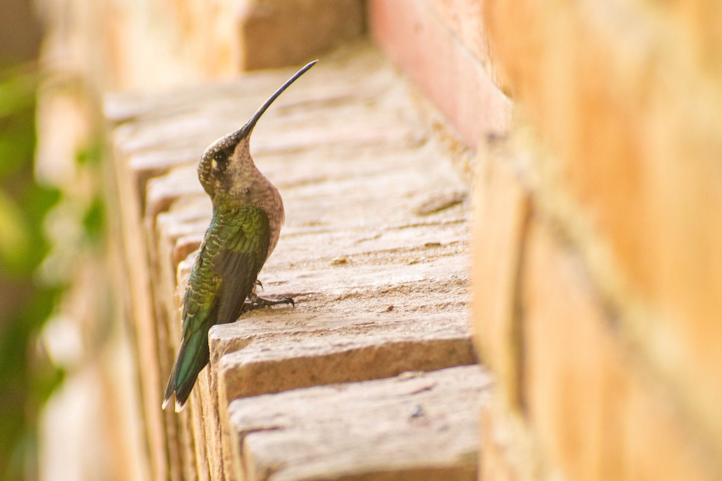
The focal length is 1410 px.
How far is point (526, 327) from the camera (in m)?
0.266
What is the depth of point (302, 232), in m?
0.468
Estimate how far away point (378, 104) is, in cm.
58.6
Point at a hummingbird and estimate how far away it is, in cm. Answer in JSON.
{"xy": [228, 248], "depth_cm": 41.7}
